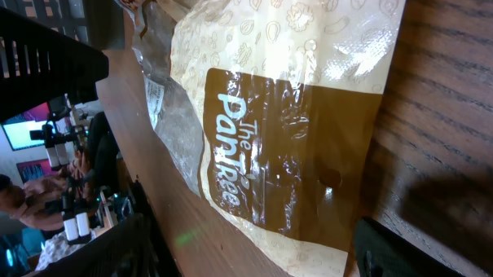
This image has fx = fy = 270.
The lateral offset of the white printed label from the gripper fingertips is 8cm left.
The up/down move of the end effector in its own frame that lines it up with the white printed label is 2cm up.
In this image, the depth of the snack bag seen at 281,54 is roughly 10cm.
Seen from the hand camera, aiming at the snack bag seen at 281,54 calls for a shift up.
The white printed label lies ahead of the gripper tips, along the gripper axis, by 12cm.
